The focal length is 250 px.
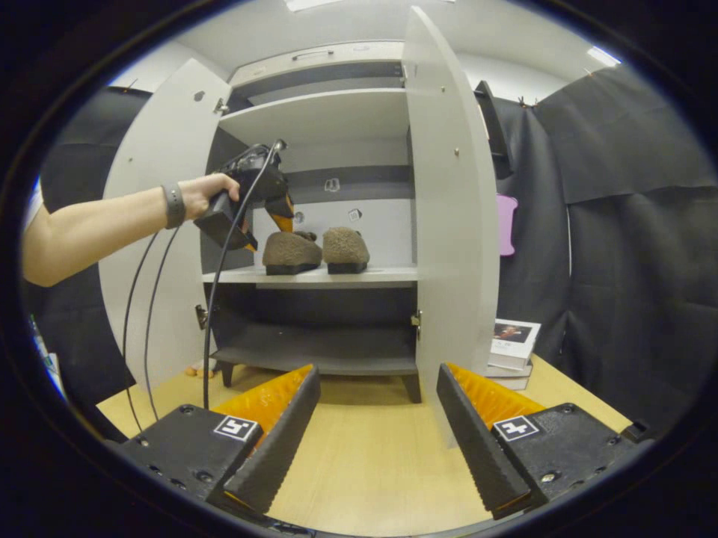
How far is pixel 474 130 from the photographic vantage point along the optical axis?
0.143m

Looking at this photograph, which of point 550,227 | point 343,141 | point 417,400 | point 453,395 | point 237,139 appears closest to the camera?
point 453,395

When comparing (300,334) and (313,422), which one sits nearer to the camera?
(313,422)

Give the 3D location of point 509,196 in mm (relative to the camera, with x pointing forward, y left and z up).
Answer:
(827, -628, 353)

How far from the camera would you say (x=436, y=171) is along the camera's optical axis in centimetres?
25.2

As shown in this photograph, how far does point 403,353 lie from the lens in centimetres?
46.2

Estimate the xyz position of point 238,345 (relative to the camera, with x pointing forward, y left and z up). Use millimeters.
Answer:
(498, 294, -205)

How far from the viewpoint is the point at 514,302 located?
87.3cm

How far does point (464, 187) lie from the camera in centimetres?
17.9

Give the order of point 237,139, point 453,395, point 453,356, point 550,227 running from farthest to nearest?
1. point 550,227
2. point 237,139
3. point 453,356
4. point 453,395

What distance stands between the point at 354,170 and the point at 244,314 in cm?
57.3

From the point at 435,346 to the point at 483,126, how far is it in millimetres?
281

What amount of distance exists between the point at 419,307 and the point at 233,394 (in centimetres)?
48.6

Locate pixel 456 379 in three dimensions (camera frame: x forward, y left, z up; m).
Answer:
(0.115, -0.054, -0.072)

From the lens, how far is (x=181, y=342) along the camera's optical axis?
35.2 cm

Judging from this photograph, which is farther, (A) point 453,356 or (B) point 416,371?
(B) point 416,371

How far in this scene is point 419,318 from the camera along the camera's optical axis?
375mm

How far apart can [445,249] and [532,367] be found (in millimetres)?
447

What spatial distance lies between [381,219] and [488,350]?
0.557 metres

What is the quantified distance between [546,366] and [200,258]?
94.2 centimetres

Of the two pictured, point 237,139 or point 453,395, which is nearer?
point 453,395

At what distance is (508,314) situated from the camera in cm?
88.5

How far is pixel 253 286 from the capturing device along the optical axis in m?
0.693
